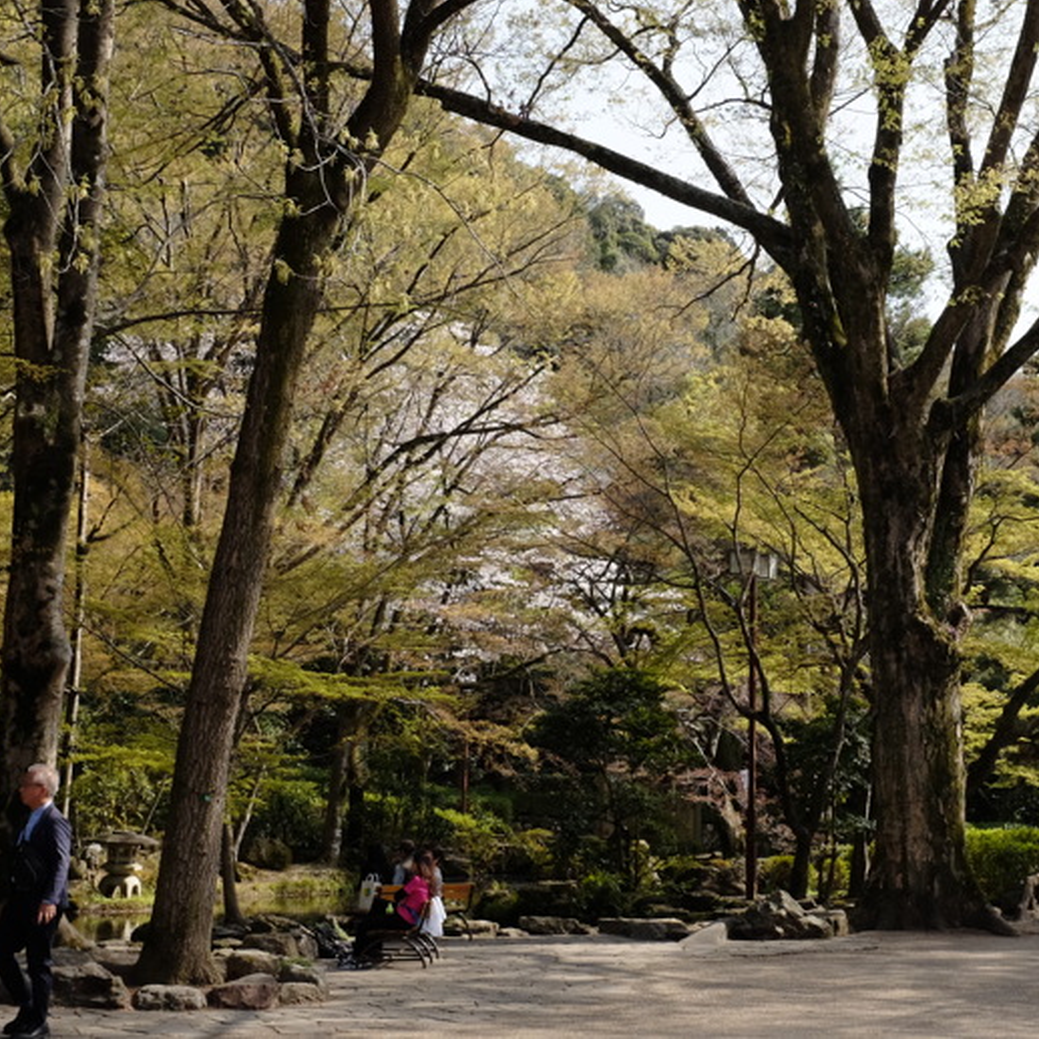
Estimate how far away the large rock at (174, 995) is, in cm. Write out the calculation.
Edges: (133, 997), (206, 999)
Actual size ≈ 36.9 cm
Apparent size = √((206 - 133)² + (999 - 997)²) = 73 px
Focal length ≈ 1570 px
Distance from the camera = focal length · actual size / apparent size = 1570 · 36.9 / 73 = 793.6 cm
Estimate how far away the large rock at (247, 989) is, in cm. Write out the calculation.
Edges: (207, 993), (279, 993)
Actual size ≈ 36.7 cm
Apparent size = 279 - 207 = 72 px
Distance from the camera = focal length · actual size / apparent size = 1570 · 36.7 / 72 = 800.3 cm
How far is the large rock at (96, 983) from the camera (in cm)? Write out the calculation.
Edges: (54, 993), (130, 993)
Actual size ≈ 38.6 cm
Apparent size = 130 - 54 = 76 px
Distance from the camera = focal length · actual size / apparent size = 1570 · 38.6 / 76 = 797.4 cm
